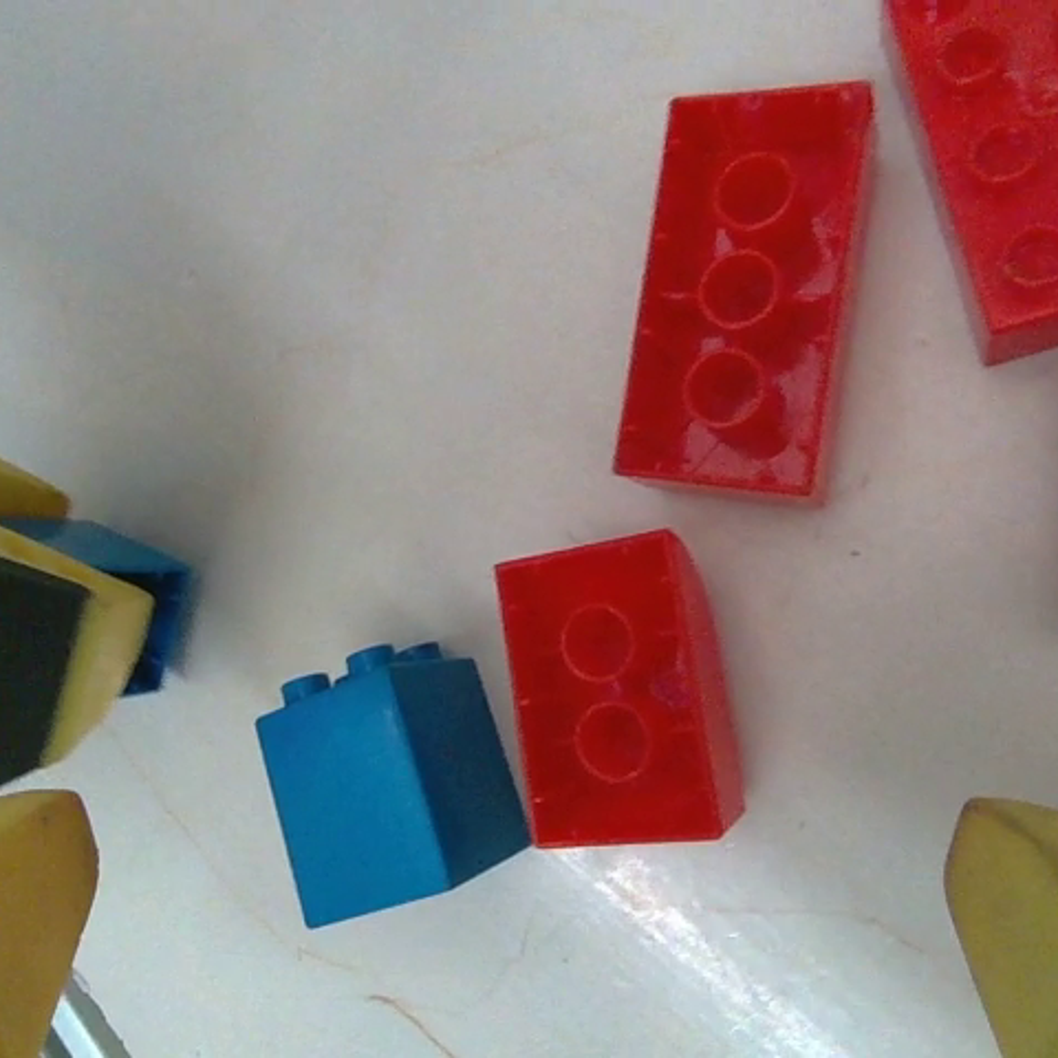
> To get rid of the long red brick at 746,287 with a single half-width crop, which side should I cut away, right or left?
Right
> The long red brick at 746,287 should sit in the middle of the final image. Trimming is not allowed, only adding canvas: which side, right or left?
Right
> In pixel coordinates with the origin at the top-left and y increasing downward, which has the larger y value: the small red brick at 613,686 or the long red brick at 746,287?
The small red brick
